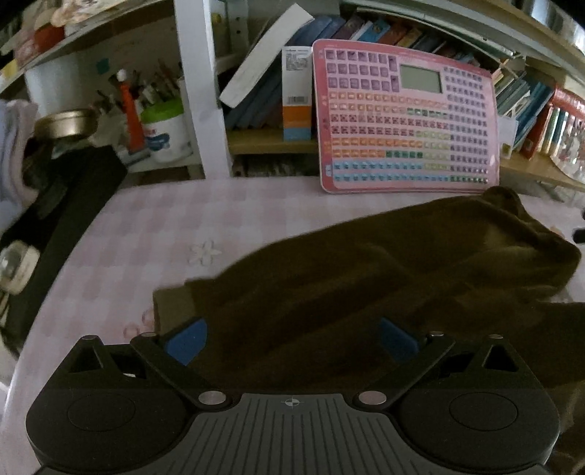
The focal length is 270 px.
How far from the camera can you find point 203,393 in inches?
2.38

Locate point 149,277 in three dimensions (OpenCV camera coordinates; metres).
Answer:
(-0.150, 0.026, 0.258)

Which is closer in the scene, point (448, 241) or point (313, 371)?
point (313, 371)

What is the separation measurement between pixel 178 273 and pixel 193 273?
0.017 m

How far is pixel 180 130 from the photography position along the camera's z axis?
1.303 feet

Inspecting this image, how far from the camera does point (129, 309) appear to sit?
229 millimetres

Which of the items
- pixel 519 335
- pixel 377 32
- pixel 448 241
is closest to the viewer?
pixel 519 335

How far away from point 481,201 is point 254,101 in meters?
0.363

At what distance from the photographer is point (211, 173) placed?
382 mm

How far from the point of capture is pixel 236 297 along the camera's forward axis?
21.1 cm

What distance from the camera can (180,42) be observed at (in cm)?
24.0

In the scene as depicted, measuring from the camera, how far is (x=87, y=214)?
1.050 feet

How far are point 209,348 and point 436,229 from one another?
255 mm

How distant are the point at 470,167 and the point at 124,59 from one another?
0.776 m

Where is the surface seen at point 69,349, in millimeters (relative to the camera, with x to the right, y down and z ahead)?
(-222, 97, 191)

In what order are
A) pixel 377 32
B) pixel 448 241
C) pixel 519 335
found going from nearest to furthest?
pixel 519 335 < pixel 448 241 < pixel 377 32

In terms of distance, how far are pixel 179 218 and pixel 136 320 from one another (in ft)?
0.485

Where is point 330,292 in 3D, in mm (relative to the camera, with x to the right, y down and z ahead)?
(30, 32, 219)

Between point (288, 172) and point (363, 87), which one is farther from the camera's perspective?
point (288, 172)

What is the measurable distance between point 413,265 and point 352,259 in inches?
2.40

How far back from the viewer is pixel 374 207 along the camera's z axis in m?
0.329

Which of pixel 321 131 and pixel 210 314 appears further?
pixel 321 131

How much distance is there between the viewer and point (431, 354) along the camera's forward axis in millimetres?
77
